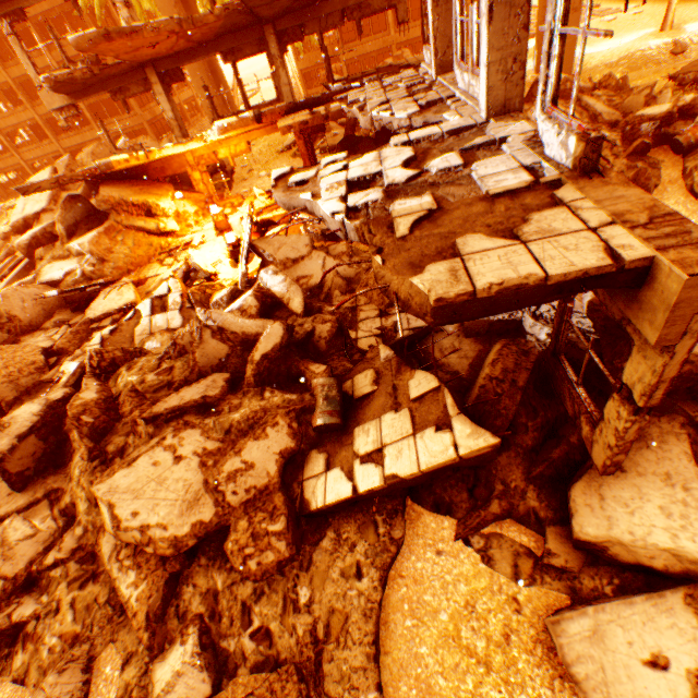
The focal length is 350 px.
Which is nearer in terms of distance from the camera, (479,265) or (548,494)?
(479,265)

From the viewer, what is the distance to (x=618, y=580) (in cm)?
432

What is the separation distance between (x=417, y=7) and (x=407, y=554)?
188ft

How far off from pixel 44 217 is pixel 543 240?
26.1 m

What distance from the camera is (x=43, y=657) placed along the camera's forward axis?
512 centimetres

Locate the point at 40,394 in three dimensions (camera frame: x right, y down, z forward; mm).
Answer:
(-8732, 1283, 9891)

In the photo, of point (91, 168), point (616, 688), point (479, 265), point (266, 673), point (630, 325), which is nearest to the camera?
point (479, 265)

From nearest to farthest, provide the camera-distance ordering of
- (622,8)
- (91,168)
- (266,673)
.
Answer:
(266,673) → (91,168) → (622,8)

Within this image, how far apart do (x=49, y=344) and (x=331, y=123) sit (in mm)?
17071

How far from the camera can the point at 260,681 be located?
175 inches

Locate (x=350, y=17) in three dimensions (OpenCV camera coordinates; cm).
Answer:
(6, -1205, 1270)

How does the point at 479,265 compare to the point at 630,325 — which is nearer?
the point at 479,265

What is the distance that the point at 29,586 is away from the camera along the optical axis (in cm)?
589

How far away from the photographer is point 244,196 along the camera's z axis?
16.4 meters

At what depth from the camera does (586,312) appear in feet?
17.2

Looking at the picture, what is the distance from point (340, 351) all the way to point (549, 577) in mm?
5052

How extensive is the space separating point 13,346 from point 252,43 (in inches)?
529

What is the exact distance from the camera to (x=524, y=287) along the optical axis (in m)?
2.88

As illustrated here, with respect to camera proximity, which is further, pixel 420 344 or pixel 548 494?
pixel 420 344

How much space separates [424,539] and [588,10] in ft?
21.4

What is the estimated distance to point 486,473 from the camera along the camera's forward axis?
5.52 m

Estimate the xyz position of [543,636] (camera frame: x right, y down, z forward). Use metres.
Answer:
(2.34, 3.46, 4.20)

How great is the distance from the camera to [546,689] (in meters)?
3.87
